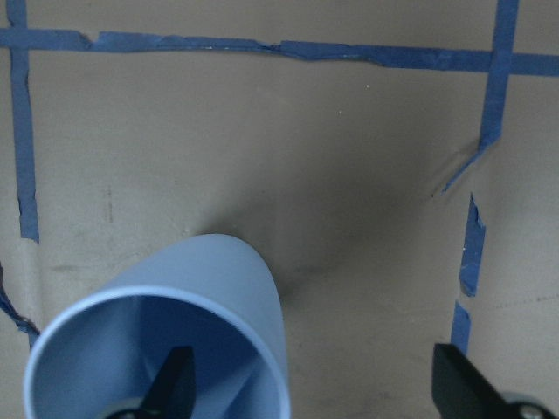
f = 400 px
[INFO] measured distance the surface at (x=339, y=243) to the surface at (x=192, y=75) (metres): 0.11
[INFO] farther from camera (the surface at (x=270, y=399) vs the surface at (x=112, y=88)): surface at (x=112, y=88)
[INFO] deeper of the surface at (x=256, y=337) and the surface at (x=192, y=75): surface at (x=192, y=75)
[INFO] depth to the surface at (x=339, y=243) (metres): 0.21
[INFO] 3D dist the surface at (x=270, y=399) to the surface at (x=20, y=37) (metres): 0.20
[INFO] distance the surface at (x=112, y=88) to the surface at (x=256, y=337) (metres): 0.15
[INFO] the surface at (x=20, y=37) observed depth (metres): 0.20
